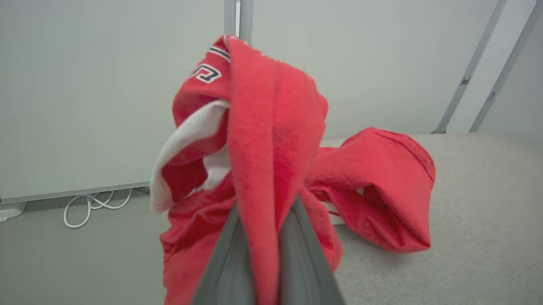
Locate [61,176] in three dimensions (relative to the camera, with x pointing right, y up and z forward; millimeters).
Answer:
(-641, -78, 610)

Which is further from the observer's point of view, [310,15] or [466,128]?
[466,128]

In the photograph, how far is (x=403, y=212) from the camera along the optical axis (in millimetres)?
191

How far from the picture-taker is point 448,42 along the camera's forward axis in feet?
2.741

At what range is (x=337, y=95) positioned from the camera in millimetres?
795

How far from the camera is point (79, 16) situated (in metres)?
0.448

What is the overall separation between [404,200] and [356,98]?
28.42 inches

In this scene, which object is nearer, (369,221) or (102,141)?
(369,221)

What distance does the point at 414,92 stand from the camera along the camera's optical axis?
36.39 inches

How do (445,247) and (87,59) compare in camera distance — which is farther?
(87,59)

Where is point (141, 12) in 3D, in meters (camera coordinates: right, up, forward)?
(-0.309, 0.334, 0.486)

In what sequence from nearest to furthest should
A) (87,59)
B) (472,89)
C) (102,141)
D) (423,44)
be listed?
(87,59)
(102,141)
(423,44)
(472,89)

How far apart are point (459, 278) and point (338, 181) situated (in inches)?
6.44

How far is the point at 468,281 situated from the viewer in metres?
0.204

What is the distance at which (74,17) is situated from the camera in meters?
0.445

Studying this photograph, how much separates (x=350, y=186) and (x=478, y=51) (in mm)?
1243

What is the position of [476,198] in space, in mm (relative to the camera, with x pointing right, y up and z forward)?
(344, -79, 329)

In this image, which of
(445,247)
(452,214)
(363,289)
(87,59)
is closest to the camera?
(363,289)

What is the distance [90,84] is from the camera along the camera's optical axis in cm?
52.3

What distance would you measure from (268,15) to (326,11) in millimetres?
185

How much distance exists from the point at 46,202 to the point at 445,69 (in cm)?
169.1

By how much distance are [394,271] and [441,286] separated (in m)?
0.046

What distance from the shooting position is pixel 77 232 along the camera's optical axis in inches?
23.87
